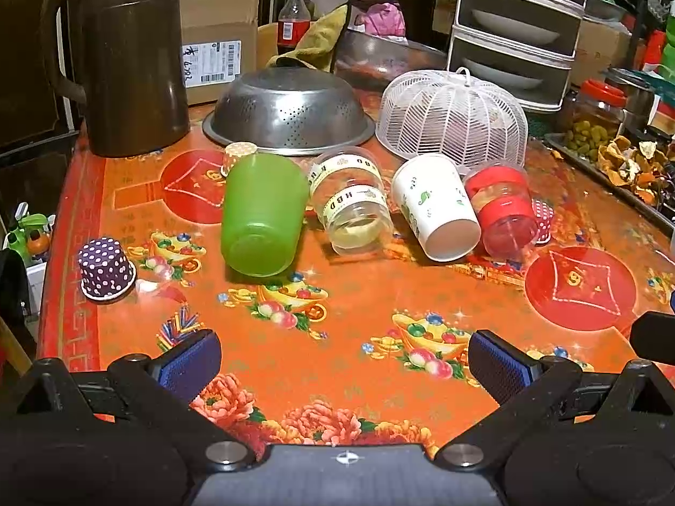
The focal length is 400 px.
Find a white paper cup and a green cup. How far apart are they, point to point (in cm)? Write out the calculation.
White paper cup: at (428, 192), depth ≈ 31.8 cm
Green cup: at (267, 188), depth ≈ 28.6 cm
Offset across the image ≈ 12.4 cm
Depth offset = 31.8 - 28.6 = 3.2 cm
Total distance = √(offset across the image² + depth offset²) = √(12.4² + 3.2²) = 12.8 cm
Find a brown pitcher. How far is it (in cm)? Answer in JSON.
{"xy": [133, 88], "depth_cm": 41.0}
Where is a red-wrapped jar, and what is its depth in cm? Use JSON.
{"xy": [497, 190], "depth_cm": 32.8}
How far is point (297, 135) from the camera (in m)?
0.47
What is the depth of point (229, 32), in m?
0.55
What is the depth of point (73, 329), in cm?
23.5
